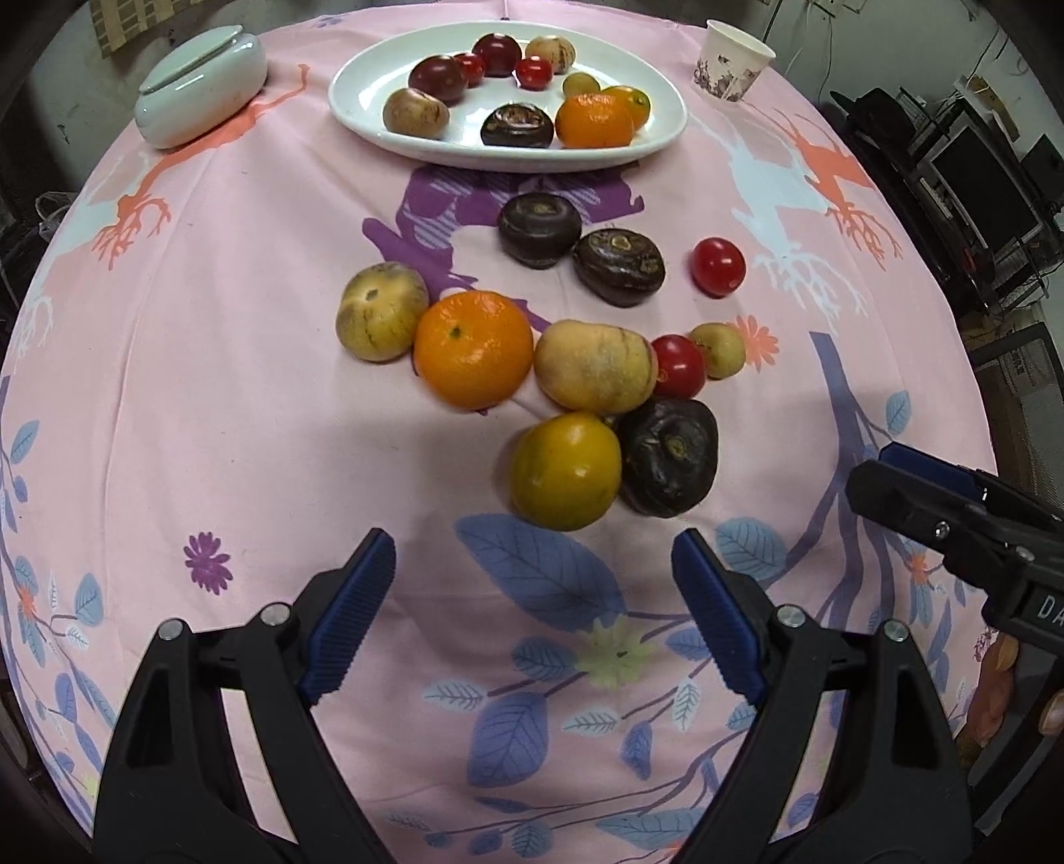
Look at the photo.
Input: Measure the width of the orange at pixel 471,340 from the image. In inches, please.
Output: About 1.7 inches
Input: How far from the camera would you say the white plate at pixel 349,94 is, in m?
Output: About 0.192 meters
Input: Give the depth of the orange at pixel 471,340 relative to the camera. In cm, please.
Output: About 13.6 centimeters
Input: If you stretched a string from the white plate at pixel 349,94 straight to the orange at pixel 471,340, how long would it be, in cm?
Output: About 23.2 centimeters
